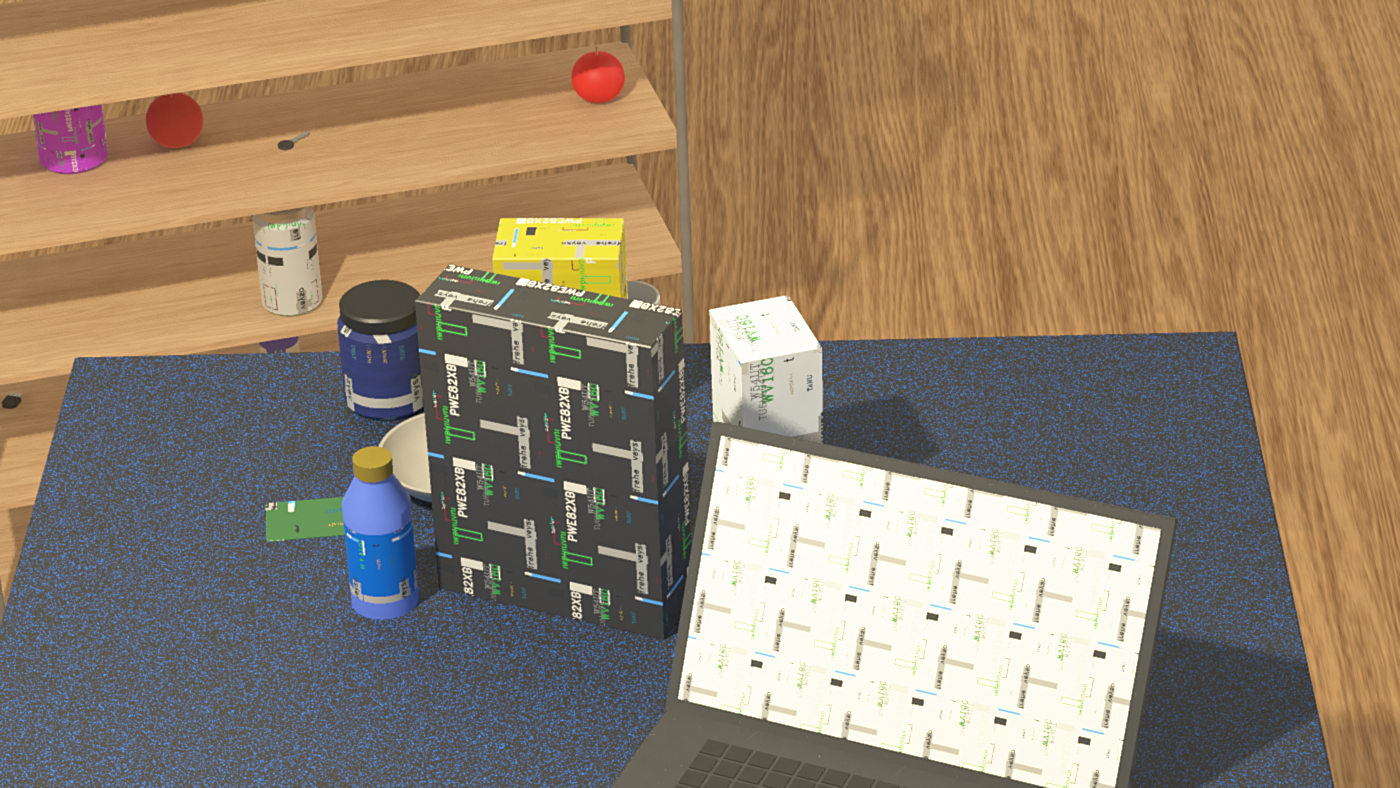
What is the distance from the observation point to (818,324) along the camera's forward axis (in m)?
4.92

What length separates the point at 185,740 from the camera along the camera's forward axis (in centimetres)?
277.9

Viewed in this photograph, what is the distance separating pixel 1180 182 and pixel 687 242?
108.7 centimetres

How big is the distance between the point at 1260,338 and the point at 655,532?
218.4 cm

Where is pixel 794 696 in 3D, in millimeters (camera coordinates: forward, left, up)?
(2735, -69, -220)

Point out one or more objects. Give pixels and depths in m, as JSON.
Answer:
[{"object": "jar", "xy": [380, 349], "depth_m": 3.095}, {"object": "box", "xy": [557, 448], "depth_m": 2.809}]

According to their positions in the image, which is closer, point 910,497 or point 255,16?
point 910,497

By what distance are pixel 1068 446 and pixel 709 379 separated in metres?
0.32

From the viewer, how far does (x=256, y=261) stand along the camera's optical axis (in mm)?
4424

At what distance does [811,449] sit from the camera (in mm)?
2722

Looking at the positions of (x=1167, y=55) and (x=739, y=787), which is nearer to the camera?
(x=739, y=787)

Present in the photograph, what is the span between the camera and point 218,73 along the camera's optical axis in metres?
4.11

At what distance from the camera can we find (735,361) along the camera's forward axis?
2.92 metres

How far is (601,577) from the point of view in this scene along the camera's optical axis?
2.86 metres

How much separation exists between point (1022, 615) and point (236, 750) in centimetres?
58.7

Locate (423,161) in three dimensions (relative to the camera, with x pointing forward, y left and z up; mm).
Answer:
(4274, 314, 264)

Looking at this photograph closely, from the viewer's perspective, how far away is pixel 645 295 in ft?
14.72

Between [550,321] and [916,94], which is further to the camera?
[916,94]
